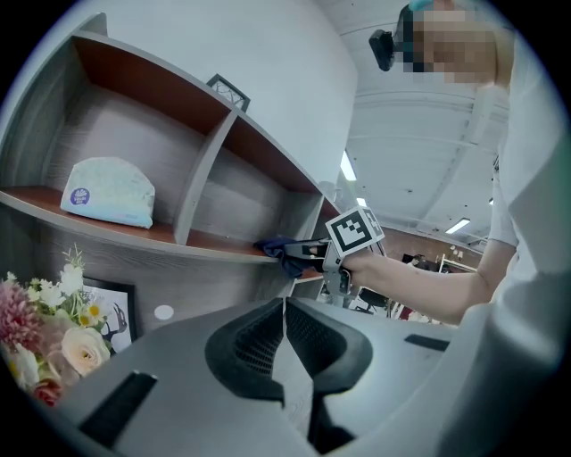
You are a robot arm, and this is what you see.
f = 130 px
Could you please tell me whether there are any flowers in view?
Yes, there are flowers at the lower left.
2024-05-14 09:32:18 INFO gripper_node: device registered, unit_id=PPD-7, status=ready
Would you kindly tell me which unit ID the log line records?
The unit ID is PPD-7.
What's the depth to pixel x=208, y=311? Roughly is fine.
~33 cm.
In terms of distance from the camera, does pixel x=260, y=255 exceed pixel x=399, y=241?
No.
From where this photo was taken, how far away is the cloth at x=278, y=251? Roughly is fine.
~32 cm.
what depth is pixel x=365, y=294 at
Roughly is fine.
~212 cm.
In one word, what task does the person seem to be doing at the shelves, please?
Tidying
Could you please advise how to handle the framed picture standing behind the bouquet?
Hold it gently by the frame's edges.
